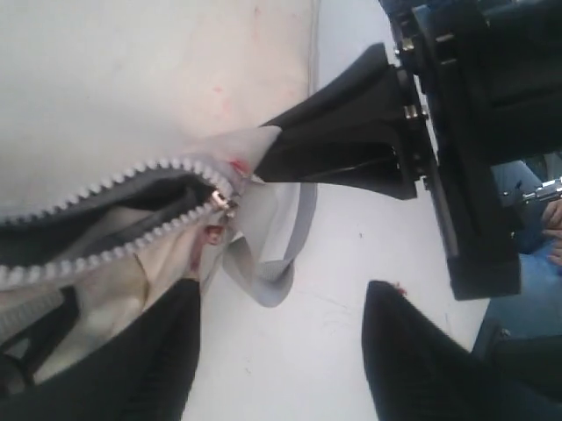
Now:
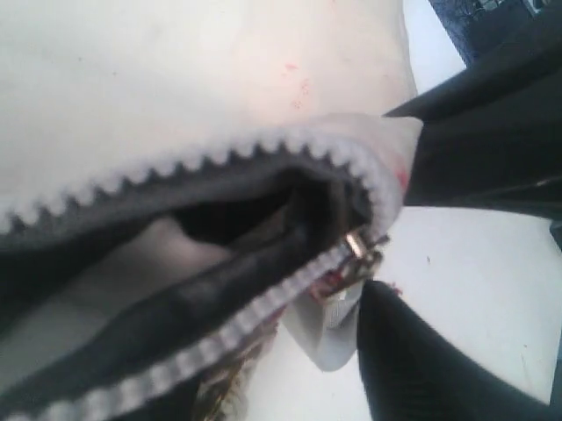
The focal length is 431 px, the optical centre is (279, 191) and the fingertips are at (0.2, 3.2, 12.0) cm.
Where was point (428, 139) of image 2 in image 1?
[286, 138]
